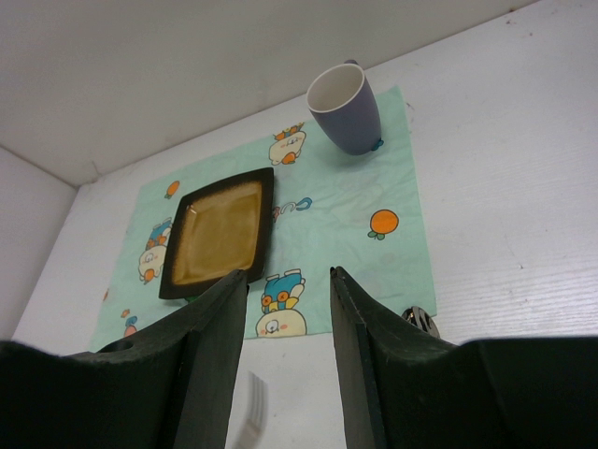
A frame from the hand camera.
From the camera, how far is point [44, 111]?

29.0 inches

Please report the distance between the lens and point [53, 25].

22.8 inches

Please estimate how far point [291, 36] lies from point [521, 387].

24.8 inches

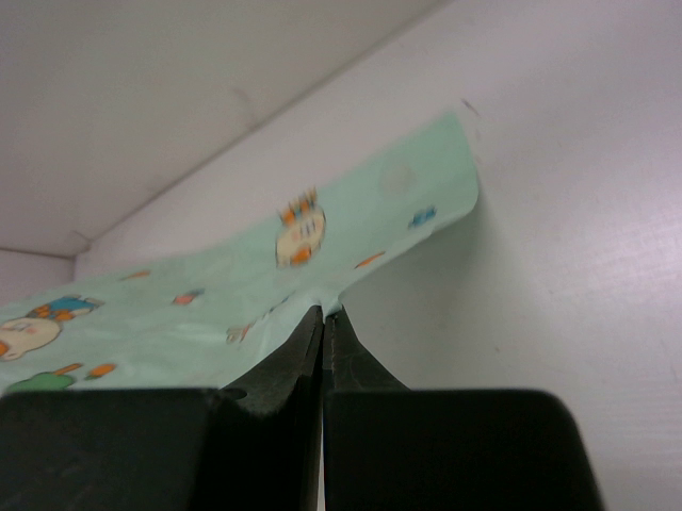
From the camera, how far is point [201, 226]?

23.9 inches

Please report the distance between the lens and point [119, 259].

29.8 inches

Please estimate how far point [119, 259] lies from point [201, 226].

10.1 inches

